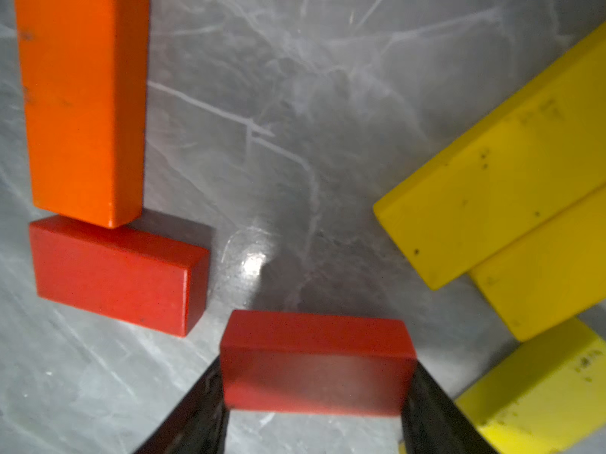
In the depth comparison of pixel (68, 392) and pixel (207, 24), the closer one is pixel (207, 24).
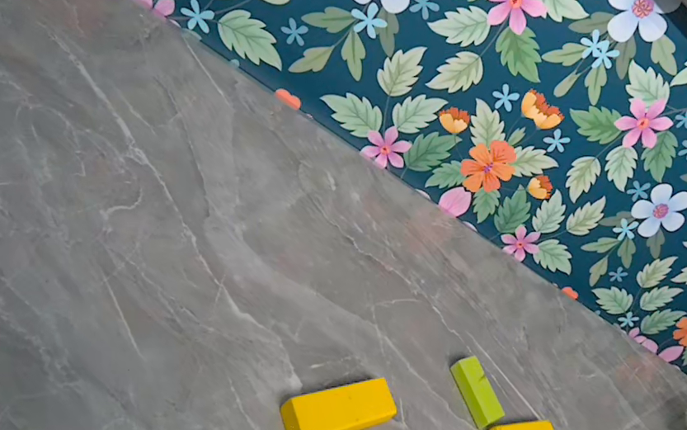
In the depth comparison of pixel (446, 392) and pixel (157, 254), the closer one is pixel (157, 254).
